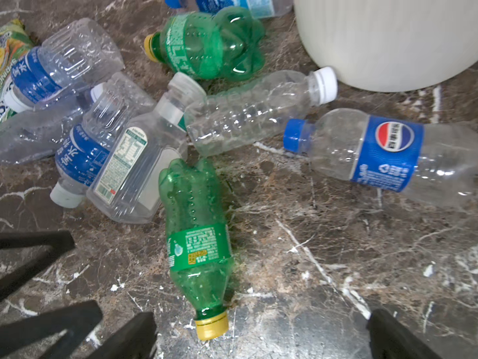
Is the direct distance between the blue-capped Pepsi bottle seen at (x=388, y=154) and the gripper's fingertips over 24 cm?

no

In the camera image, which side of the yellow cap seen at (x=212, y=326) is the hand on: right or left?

right

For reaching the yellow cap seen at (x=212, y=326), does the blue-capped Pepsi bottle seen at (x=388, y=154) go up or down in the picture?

down

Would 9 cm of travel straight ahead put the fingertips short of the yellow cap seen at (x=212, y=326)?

no

